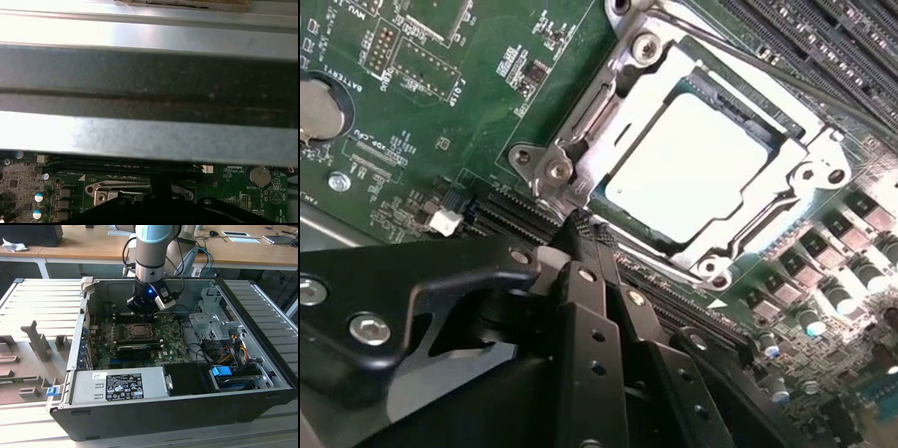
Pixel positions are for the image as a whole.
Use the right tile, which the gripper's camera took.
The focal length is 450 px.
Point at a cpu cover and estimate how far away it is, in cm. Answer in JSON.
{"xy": [638, 90], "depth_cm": 13.5}
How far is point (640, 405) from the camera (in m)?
0.09
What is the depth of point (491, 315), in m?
0.11
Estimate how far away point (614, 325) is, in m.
0.10
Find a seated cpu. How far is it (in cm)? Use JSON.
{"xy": [689, 164], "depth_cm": 14.6}
